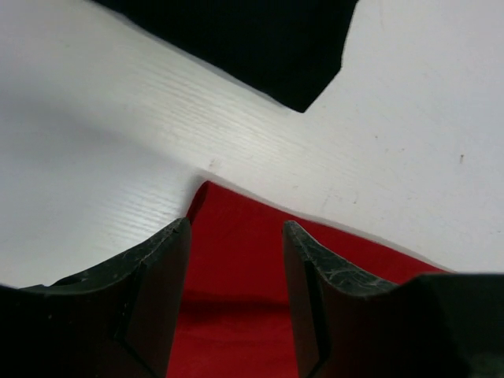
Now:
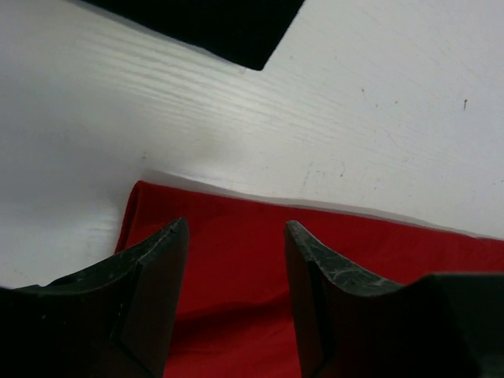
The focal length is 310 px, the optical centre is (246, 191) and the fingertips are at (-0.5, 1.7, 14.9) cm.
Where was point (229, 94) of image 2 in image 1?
[277, 128]
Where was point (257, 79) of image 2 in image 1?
[298, 120]
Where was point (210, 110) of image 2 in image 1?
[262, 137]
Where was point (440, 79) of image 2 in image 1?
[440, 135]
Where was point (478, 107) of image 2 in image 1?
[473, 162]
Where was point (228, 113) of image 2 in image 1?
[275, 141]
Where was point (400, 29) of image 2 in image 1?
[408, 94]
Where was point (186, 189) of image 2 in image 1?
[238, 193]
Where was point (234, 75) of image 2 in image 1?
[282, 115]
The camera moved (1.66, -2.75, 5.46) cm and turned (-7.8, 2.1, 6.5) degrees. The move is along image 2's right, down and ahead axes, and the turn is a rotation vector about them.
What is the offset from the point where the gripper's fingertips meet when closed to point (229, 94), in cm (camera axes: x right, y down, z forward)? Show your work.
In image 1: (277, 128)
Lens distortion: small
With the camera's turn undone = (277, 128) rotated by (7.8, -2.1, -6.5) degrees = (257, 80)
Disparity in x = 257 - 229 = 28 px
Pixels from centre = 257 - 246 = 11 px
Depth = (focal length * move right - pixels from centre * move ahead) / disparity = (310 * 1.66 - 11 * 5.46) / 28 = (514.6 - 60.06) / 28 = 454.54 / 28 = 16.2 cm
Right of the camera = (x - centre x) * depth / focal length = (229 - 246) * 16.2 / 310 = -0.9 cm
Down from the camera = (y - centre y) * depth / focal length = (94 - 191) * 16.2 / 310 = -5.1 cm
From the fingertips = (right, down, depth) - fingertips = (-0.9, -5.1, 16.2) - (-0.5, 1.7, 14.9) = (-0.4, -6.8, 1.3) cm
Between the fingers? no
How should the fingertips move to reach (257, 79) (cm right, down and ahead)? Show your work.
In image 1: (298, 120)
Lens distortion: small
With the camera's turn undone = (298, 120) rotated by (7.8, -2.1, -6.5) degrees = (277, 69)
Disparity in x = 277 - 257 = 20 px
Pixels from centre = 277 - 246 = 31 px
Depth = (focal length * move right - pixels from centre * move ahead) / disparity = (310 * 1.66 - 31 * 5.46) / 20 = (514.6 - 169.26) / 20 = 345.34 / 20 = 17.3 cm
Right of the camera = (x - centre x) * depth / focal length = (257 - 246) * 17.3 / 310 = 0.6 cm
Down from the camera = (y - centre y) * depth / focal length = (79 - 191) * 17.3 / 310 = -6.3 cm
From the fingertips = (right, down, depth) - fingertips = (0.6, -6.3, 17.3) - (-0.5, 1.7, 14.9) = (1.1, -8.0, 2.4) cm
Between the fingers? no
